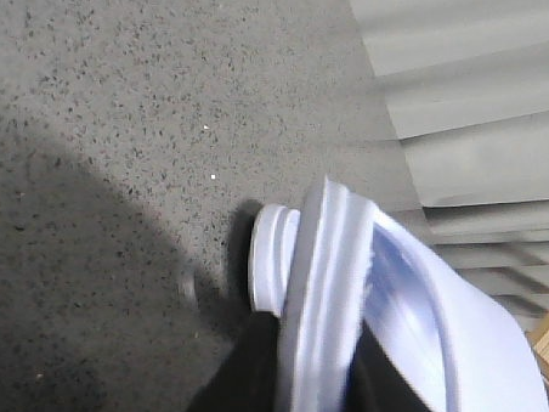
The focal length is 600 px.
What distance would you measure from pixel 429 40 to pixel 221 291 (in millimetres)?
459

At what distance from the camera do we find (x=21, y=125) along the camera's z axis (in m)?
0.215

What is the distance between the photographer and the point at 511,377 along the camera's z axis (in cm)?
14.1

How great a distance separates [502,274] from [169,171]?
1009 millimetres

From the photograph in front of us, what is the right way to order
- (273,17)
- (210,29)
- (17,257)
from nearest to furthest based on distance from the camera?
(17,257), (210,29), (273,17)

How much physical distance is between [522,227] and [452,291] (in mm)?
948

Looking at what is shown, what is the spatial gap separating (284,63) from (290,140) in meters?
0.058

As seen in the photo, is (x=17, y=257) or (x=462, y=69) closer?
(x=17, y=257)

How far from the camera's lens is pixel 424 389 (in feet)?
0.499

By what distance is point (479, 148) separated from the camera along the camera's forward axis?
0.826 metres

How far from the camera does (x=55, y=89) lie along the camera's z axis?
231 mm

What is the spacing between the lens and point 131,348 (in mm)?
257

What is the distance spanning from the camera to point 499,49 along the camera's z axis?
2.173ft

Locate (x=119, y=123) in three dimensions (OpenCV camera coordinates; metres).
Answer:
(-0.067, -0.036, 0.264)

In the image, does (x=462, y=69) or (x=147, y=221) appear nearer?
(x=147, y=221)

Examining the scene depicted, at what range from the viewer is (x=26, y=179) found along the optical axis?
0.215 m

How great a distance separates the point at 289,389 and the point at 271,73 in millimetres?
351

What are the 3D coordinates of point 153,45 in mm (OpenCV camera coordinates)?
(-58, -77, 291)

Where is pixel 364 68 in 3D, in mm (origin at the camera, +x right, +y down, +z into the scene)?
(104, -157, 677)

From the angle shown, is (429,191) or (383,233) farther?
(429,191)

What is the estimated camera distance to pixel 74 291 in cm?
23.1

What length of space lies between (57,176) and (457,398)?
0.167 meters

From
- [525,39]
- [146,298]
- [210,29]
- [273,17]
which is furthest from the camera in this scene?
[525,39]
